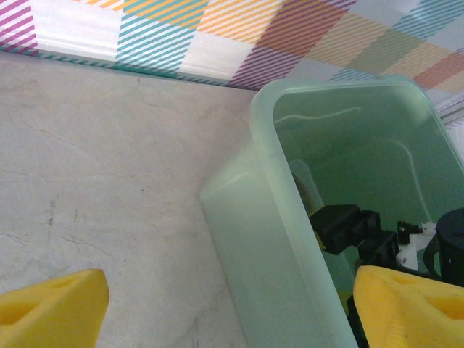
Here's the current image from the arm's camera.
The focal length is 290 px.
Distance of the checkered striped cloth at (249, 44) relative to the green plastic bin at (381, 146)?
Roughly 22.2 cm in a straight line.

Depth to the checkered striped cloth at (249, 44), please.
The checkered striped cloth at (249, 44) sits about 39.1 cm away.

